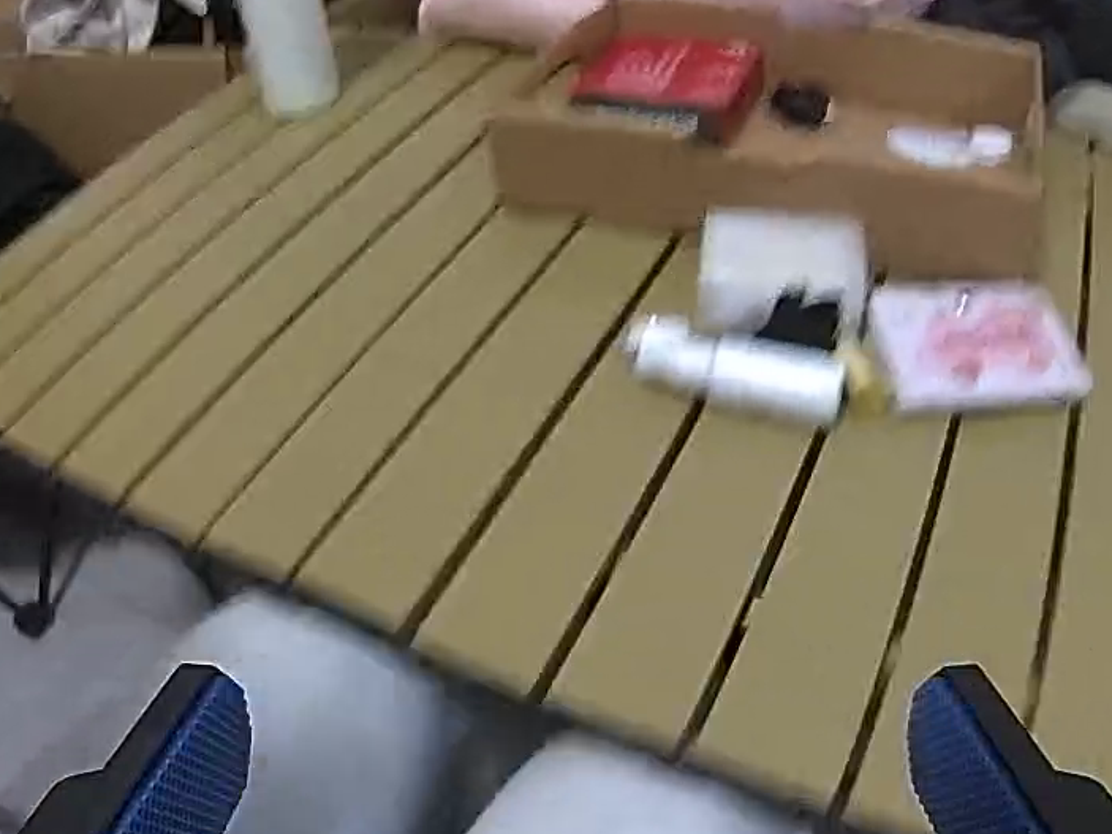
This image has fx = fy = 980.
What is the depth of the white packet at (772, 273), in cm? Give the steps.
Physical size ≈ 8.6 cm
Opposite edges: (697, 270), (870, 277)
Apparent size = √((870 − 697)² + (277 − 270)²) = 173 px
Depth = focal length × physical size ÷ apparent size = 980 × 8.6 ÷ 173 = 48.7 cm
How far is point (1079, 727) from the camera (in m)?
0.315
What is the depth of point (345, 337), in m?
0.510
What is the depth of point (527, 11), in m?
0.709
